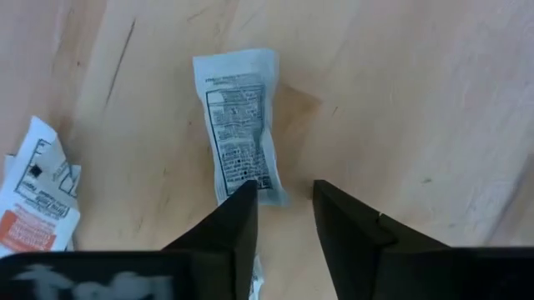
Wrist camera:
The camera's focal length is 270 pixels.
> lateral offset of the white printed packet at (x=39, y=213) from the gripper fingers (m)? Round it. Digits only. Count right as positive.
-0.10
